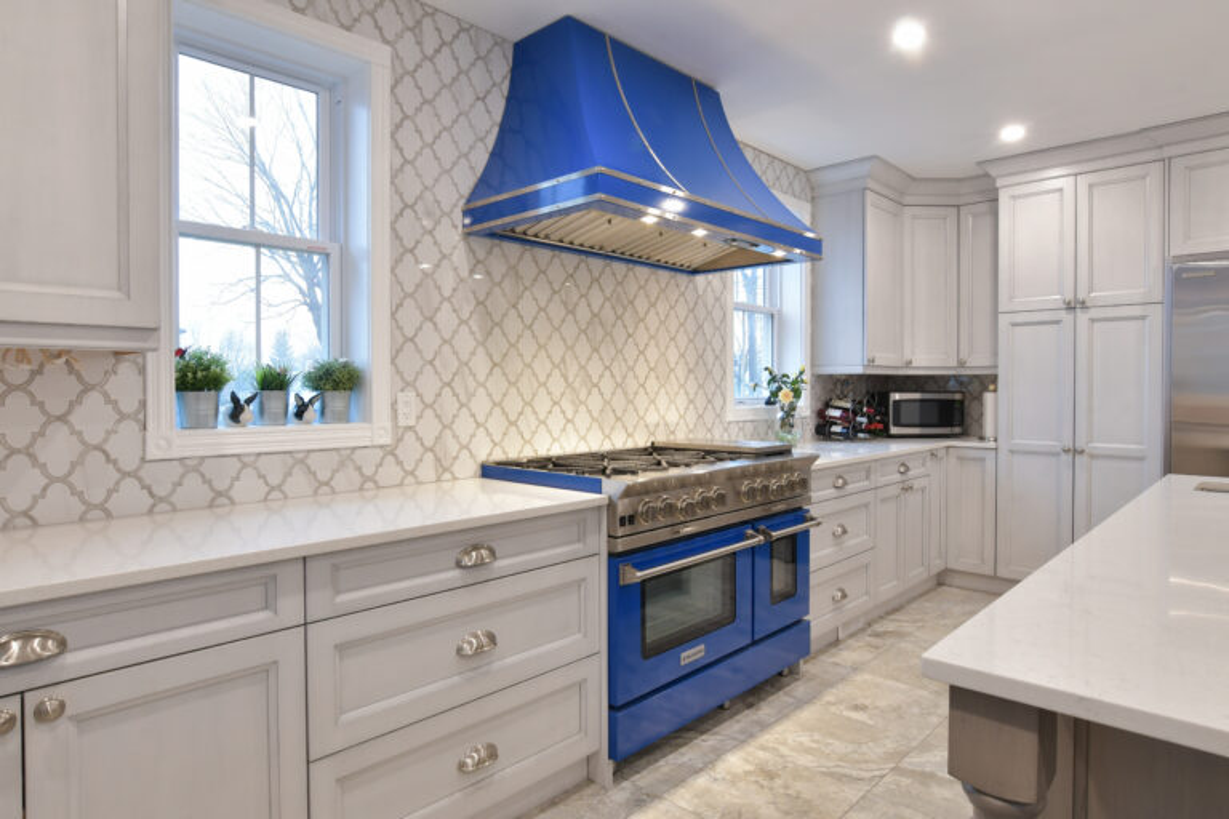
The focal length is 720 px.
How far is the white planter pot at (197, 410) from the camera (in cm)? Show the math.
Edges: (177, 410), (219, 410)
Real span: about 11.9 cm
Apparent span = 219 - 177 = 42 px
Depth = focal length * real span / apparent span = 720 * 11.9 / 42 = 204.0 cm
